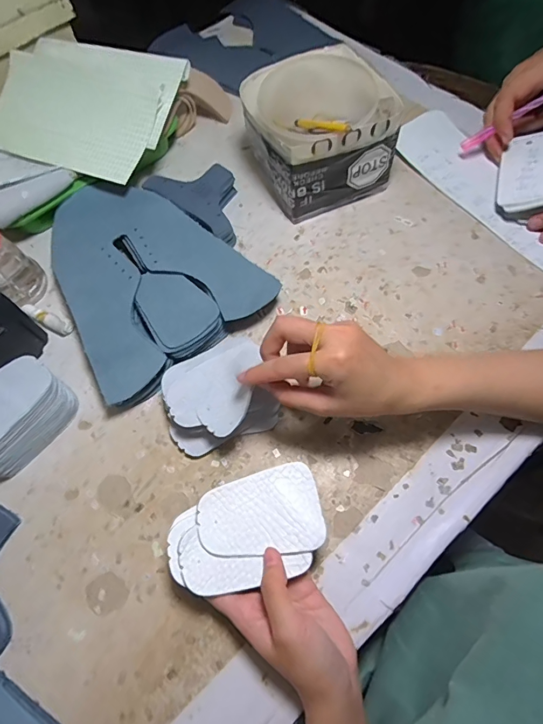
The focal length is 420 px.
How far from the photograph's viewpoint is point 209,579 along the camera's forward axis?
307 millimetres

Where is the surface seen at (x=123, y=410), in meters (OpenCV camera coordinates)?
(-0.145, 0.048, 0.411)

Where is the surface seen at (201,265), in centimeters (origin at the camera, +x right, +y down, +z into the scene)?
(-7.2, -10.0, 43.7)

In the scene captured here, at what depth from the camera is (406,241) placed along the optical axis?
18.64 inches

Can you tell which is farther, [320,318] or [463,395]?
[320,318]

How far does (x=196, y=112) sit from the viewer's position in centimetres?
56.6

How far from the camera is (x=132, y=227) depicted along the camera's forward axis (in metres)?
0.463

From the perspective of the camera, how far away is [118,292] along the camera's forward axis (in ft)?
1.399

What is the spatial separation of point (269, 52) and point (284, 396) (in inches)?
21.70

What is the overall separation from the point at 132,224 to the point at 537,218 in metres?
0.441

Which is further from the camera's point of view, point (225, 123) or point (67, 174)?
point (225, 123)

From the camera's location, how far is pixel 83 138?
1.573 ft

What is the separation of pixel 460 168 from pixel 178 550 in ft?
1.700

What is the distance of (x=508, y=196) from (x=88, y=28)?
128.2cm

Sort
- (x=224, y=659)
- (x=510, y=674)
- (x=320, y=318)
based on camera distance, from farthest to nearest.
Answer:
1. (x=320, y=318)
2. (x=224, y=659)
3. (x=510, y=674)

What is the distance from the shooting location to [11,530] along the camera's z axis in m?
0.370

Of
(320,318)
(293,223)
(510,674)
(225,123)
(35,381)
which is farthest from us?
(225,123)

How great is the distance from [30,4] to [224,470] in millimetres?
584

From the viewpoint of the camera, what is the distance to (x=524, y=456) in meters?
0.373

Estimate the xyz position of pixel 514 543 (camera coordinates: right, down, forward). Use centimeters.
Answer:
(64.2, 48.1, 111.3)

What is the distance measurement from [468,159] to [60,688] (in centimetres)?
67.3

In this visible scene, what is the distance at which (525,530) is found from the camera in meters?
1.091

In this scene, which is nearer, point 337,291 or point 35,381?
point 35,381
